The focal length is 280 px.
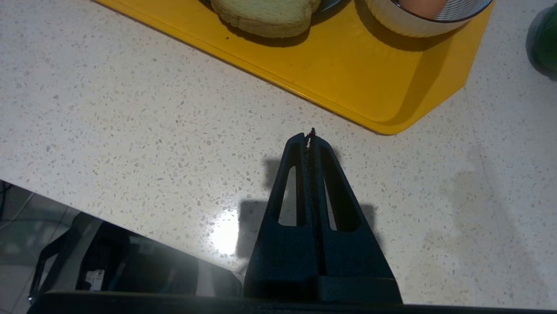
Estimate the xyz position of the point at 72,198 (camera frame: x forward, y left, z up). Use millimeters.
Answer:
(241, 179, -34)

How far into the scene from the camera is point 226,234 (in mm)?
242

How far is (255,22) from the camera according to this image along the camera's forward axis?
0.233 meters

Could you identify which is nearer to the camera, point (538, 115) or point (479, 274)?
point (479, 274)

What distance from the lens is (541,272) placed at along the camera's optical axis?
0.820 ft

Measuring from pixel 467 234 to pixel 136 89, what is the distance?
0.332 meters

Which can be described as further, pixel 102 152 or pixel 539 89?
pixel 539 89

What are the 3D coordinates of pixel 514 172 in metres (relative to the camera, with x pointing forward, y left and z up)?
(0.265, -0.225, -0.013)

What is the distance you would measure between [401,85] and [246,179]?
0.171 m

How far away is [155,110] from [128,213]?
0.309ft

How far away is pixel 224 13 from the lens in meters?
0.238

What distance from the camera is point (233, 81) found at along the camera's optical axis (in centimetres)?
26.6

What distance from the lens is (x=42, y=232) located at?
1003 mm

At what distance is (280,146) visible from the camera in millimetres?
258

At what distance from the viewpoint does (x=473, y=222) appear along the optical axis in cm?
25.3

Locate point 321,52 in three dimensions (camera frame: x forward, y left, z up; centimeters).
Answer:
(26.8, -4.0, 10.2)

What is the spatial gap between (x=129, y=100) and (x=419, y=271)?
0.995 ft

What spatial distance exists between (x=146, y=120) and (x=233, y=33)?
4.53 inches

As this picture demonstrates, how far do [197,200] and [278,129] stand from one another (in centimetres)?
9.6

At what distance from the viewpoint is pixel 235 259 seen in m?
0.238

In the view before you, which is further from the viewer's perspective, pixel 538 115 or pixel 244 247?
pixel 538 115
